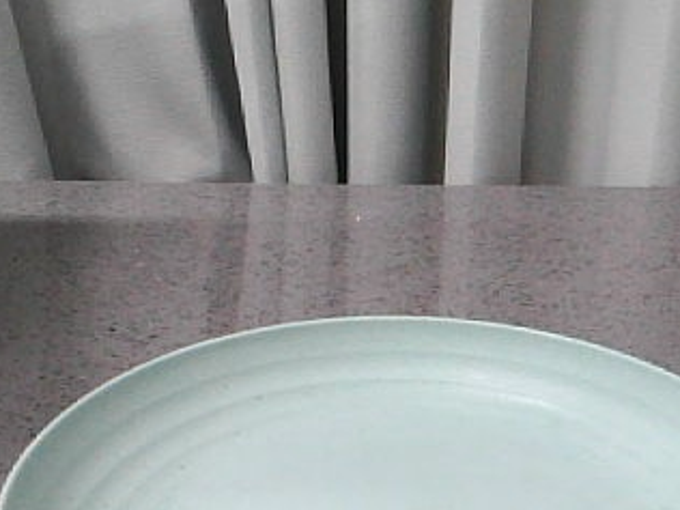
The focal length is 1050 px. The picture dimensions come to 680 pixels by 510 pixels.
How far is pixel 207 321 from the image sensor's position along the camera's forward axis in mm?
432

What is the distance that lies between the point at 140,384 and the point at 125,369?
72 mm

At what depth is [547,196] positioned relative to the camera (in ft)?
1.937

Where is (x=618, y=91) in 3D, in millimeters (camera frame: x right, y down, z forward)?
(165, -97, 623)

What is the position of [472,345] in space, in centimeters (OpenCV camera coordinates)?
(4.5, 3.0, 35.1)

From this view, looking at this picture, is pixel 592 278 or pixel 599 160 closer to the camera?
pixel 592 278

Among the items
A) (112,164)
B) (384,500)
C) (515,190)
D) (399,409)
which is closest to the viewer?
(384,500)

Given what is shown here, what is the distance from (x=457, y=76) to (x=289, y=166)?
0.110 m

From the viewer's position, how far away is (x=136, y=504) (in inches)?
11.59

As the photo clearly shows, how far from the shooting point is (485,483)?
0.996ft

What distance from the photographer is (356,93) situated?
62.0cm

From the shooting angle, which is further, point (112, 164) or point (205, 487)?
point (112, 164)

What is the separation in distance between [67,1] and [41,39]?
0.028 meters

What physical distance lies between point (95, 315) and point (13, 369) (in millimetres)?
53

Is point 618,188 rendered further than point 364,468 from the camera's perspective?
Yes

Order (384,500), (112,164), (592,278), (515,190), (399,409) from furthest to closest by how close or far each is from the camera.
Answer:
(112,164) → (515,190) → (592,278) → (399,409) → (384,500)

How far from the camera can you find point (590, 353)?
0.334m

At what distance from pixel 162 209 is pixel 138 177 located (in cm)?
10.3

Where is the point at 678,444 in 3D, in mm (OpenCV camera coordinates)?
(100, 56, 302)

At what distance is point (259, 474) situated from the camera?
0.310 m

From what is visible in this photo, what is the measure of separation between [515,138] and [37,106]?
0.922 ft

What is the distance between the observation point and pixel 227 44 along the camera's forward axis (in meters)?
0.617

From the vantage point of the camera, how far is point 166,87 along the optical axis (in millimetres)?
630
